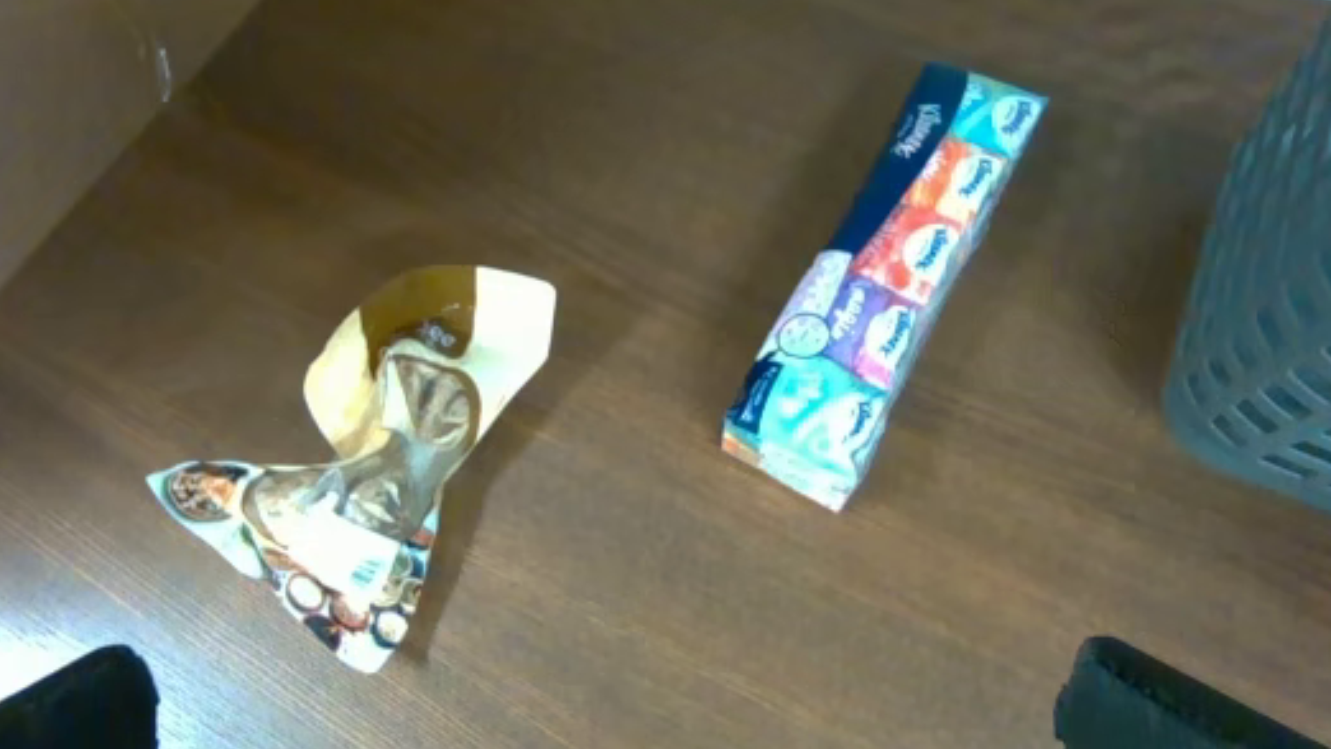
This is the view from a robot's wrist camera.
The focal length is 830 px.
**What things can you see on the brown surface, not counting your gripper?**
A tissue pack, a crumpled packet and a grey plastic basket

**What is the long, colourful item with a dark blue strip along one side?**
It is a pack of Kleenex tissues.

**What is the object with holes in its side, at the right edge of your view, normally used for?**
It is normally used for holding or storing things.

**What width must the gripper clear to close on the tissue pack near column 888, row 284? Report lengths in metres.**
0.066 m.

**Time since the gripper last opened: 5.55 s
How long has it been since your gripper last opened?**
5.55 s

